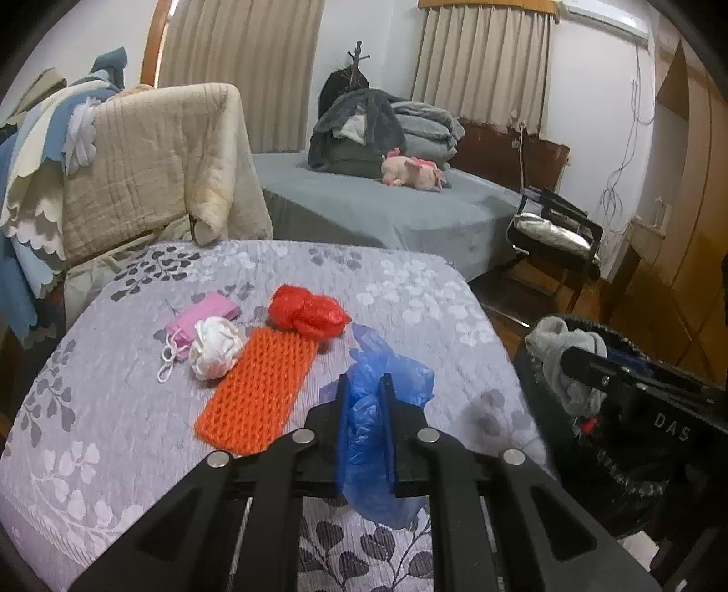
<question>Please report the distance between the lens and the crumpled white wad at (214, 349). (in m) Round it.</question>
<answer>0.20 m</answer>
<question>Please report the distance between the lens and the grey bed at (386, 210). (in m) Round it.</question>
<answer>0.79 m</answer>
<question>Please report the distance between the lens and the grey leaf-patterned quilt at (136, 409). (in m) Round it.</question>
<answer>0.17 m</answer>
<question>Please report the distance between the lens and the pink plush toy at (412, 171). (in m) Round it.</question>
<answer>1.17 m</answer>
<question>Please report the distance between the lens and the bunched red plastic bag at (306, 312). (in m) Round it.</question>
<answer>0.26 m</answer>
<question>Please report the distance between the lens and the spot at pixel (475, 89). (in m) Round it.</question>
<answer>1.82 m</answer>
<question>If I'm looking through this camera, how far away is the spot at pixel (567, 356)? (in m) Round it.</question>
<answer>0.14 m</answer>
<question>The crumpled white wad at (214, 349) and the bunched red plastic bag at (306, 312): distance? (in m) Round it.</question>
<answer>0.10 m</answer>
